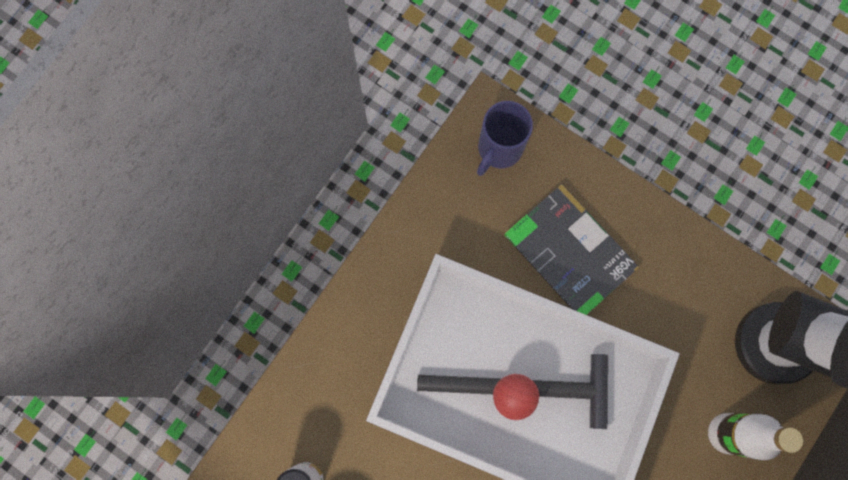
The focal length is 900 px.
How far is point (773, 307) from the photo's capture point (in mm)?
1346

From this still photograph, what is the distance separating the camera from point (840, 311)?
1.189 meters

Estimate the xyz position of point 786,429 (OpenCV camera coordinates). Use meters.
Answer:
(0.454, 0.237, 1.123)

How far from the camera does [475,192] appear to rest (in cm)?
141.2

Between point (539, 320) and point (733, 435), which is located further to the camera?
point (539, 320)

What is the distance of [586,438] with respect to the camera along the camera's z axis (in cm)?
134.3

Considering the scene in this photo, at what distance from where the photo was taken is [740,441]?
1.214 metres

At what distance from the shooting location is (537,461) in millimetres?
1336

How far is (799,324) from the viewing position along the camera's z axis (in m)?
1.169

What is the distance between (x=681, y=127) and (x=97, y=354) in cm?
152.7

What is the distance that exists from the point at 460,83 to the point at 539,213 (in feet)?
3.334

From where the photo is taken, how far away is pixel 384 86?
233.3cm

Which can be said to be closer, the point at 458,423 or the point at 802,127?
the point at 458,423

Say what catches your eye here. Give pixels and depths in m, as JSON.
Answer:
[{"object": "mug", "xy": [504, 131], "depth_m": 1.425}, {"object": "hammer", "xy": [544, 388], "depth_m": 1.330}]

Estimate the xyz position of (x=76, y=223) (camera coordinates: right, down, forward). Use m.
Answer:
(-0.463, -0.022, 1.195)

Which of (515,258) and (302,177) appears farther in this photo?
(302,177)

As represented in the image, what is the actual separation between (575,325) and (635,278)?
123 millimetres

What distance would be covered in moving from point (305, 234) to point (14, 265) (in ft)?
3.832
